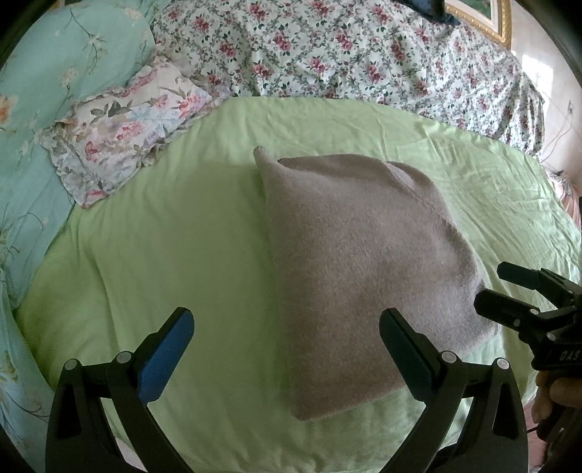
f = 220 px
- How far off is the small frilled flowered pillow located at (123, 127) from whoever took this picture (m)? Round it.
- 0.31 m
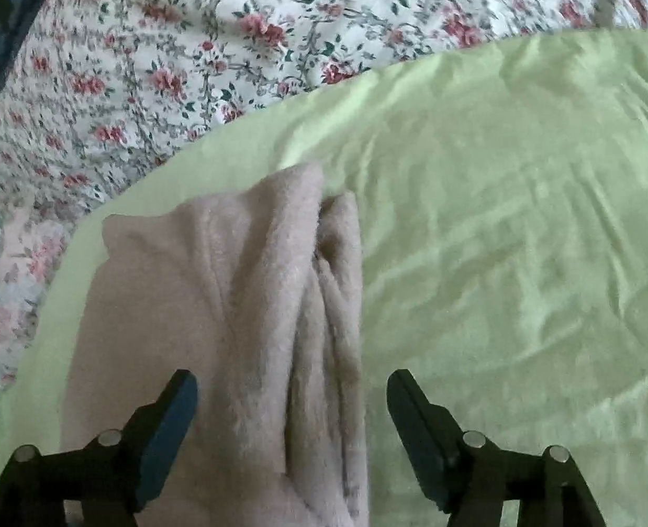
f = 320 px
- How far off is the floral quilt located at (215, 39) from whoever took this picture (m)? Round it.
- 0.27 m
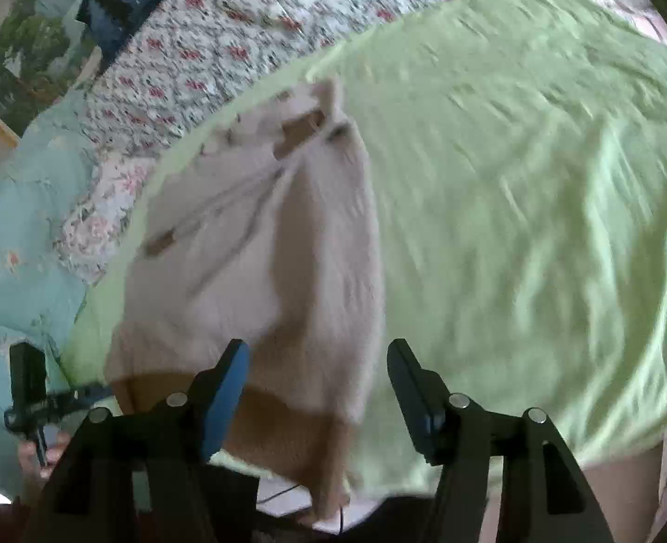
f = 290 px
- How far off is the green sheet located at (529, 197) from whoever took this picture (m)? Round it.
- 0.14 m
